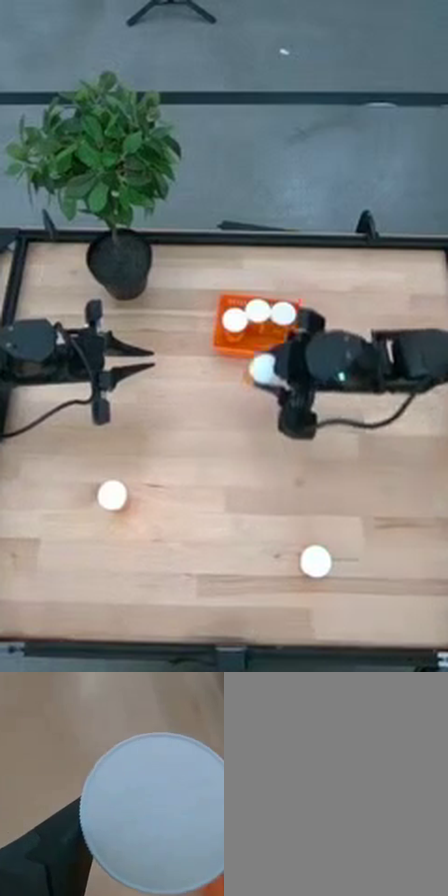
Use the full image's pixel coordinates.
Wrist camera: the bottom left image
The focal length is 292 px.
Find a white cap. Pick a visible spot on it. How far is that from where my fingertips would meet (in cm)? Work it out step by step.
Where the fingertips would meet: pixel (151, 814), depth ≈ 10.9 cm
White cap: pixel (161, 812), depth ≈ 8.0 cm
Forward = object depth − fingertip depth = 8.0 − 10.9 = -2.9 cm
Right of the fingertips ≈ 0.0 cm
Down from the fingertips ≈ -0.5 cm
Distance = √(forward² + right² + down²) = √((-2.9)² + 0.0² + (-0.5)²) = 2.9 cm
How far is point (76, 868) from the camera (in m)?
0.086
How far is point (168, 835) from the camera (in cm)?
7.9
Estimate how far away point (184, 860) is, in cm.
7.8
